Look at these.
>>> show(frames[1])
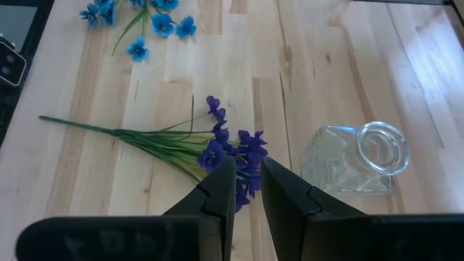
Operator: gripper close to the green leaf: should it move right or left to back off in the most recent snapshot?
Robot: Right
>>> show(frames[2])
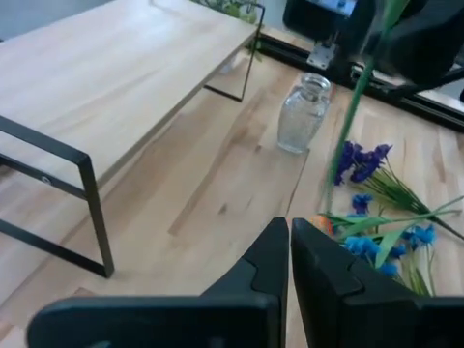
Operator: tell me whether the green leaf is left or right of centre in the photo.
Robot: Right
